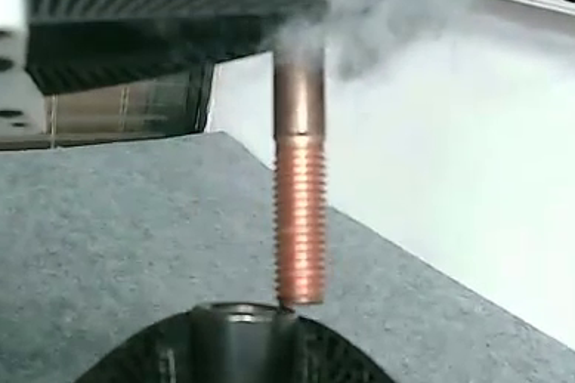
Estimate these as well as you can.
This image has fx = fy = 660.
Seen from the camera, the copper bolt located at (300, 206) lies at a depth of 12.7 cm.
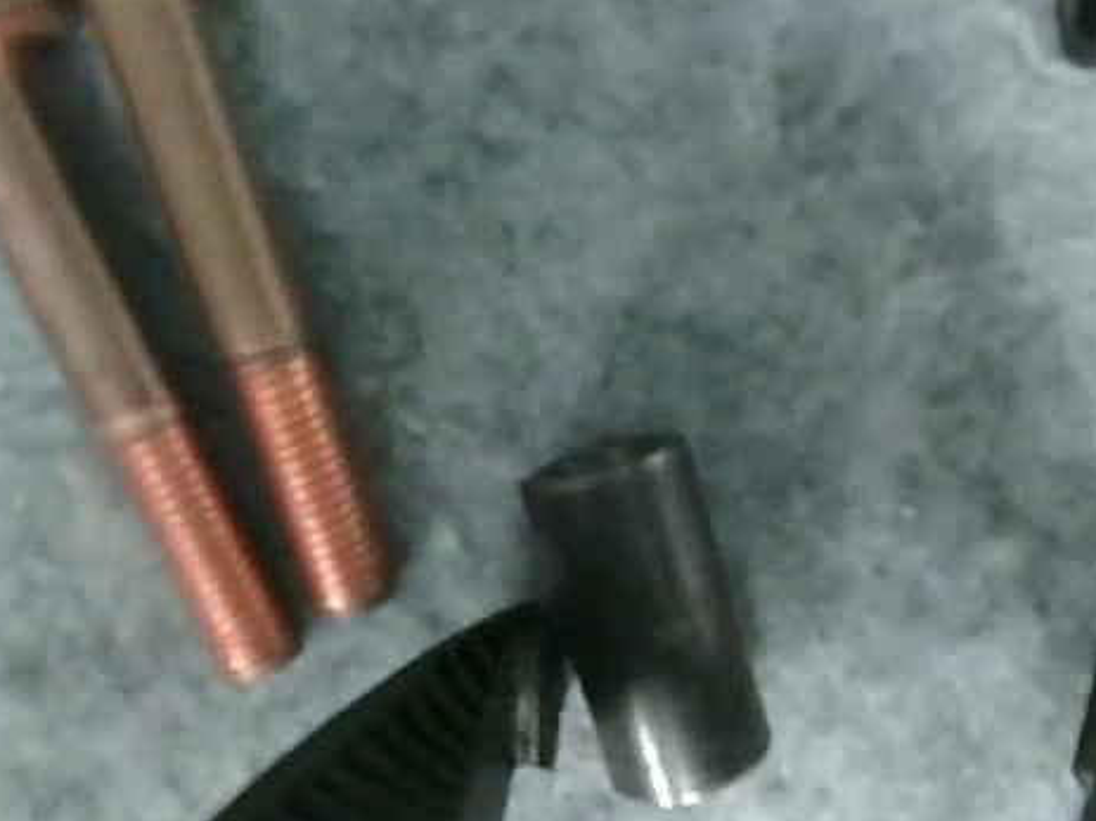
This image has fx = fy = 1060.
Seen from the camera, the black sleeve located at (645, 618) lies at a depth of 10.8 cm.
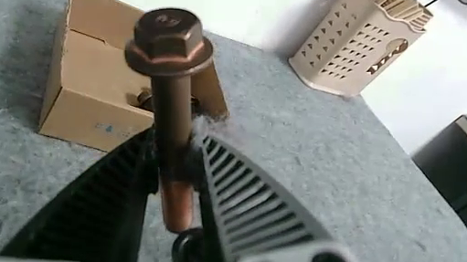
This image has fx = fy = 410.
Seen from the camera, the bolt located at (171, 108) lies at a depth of 10.3 cm.
